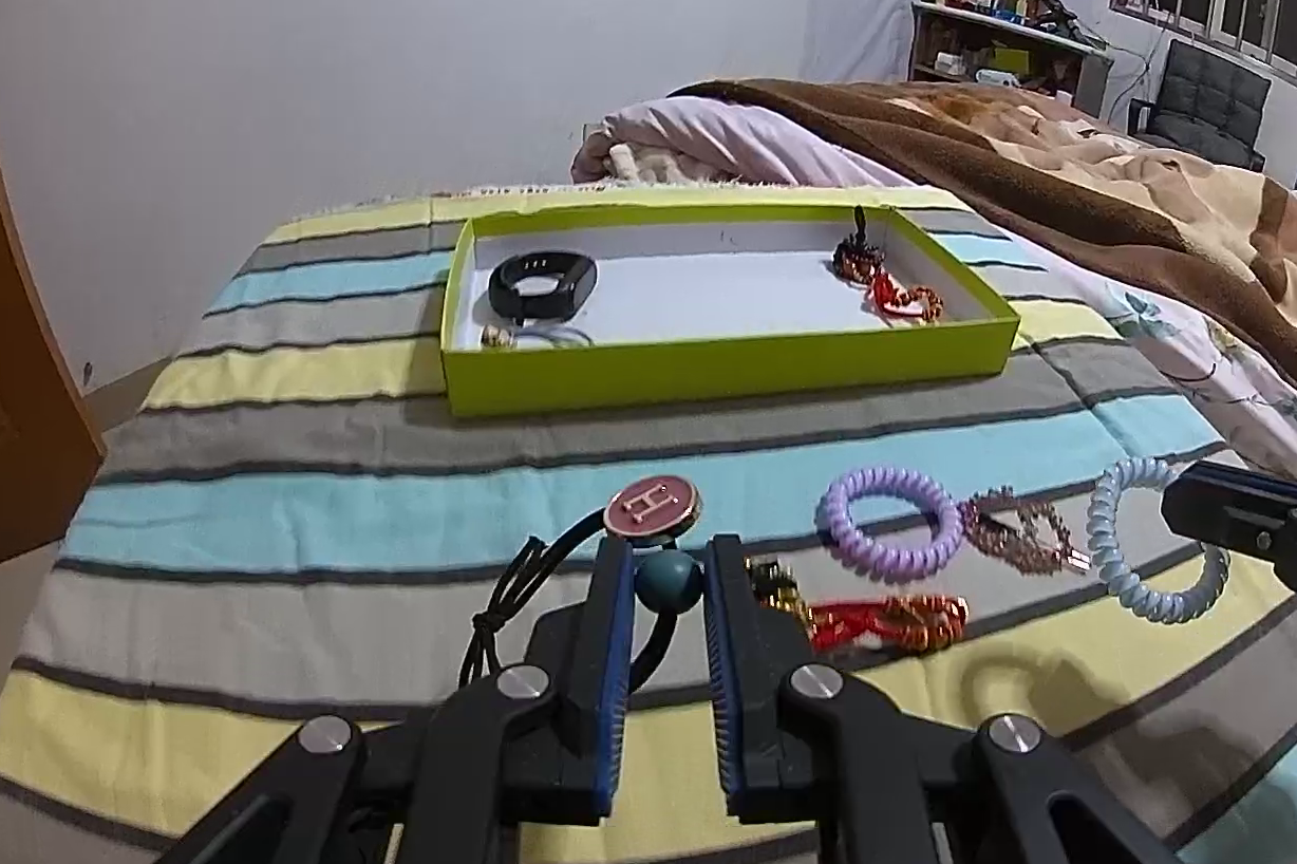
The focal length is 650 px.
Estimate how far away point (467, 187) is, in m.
1.326
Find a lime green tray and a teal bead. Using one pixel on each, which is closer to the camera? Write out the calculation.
Lime green tray: pixel (713, 302), depth ≈ 35.2 cm
Teal bead: pixel (665, 578), depth ≈ 11.4 cm
Depths: 11.4 < 35.2
Answer: teal bead
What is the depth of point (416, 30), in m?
1.067
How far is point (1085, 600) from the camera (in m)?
0.197
